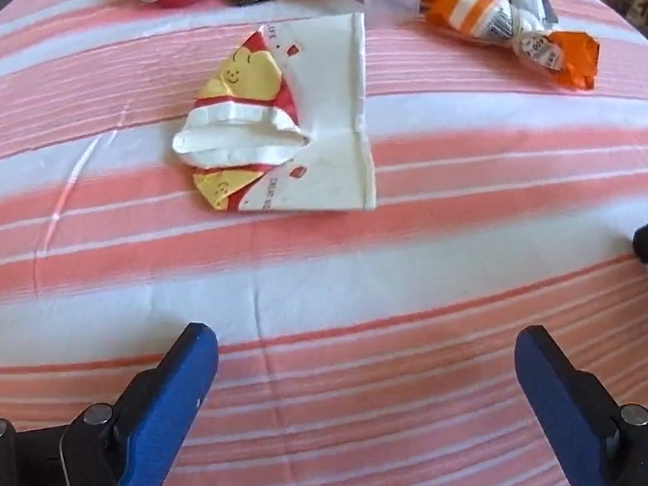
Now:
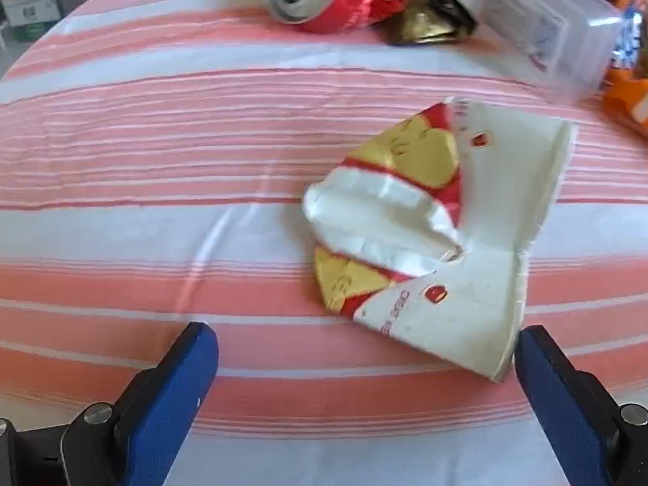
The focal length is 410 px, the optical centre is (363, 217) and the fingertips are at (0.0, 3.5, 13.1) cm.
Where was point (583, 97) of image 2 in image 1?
[406, 20]
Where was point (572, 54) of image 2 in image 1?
out of view
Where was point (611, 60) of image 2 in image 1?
out of view
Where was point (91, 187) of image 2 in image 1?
[0, 146]
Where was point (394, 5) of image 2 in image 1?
out of view
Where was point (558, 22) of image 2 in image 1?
out of view
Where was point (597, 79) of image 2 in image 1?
[416, 2]
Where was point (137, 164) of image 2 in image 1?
[33, 123]
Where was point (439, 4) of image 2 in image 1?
out of view
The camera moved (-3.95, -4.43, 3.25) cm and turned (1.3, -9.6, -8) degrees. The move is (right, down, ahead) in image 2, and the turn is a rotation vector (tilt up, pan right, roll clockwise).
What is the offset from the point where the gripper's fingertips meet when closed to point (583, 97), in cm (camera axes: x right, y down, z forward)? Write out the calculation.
In image 1: (406, 20)
Lens distortion: too large to triangulate
Depth by eye: about 20.0 cm
Right of the camera: about 12.4 cm
Down from the camera: about -6.7 cm
From the fingertips = (right, down, depth) - fingertips = (12.4, -6.7, 20.0) - (0.0, 3.5, 13.1) = (12.4, -10.2, 6.9) cm
If I closed now, would that point be between the fingertips? no
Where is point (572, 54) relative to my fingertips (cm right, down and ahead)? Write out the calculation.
In image 1: out of view, so can't triangulate
Depth by eye: about 17.2 cm
Right of the camera: about 10.3 cm
Down from the camera: about -8.0 cm
From the fingertips = (right, down, depth) - fingertips = (10.3, -8.0, 17.2) - (0.0, 3.5, 13.1) = (10.3, -11.5, 4.1) cm
If I closed now, would that point be between the fingertips? no
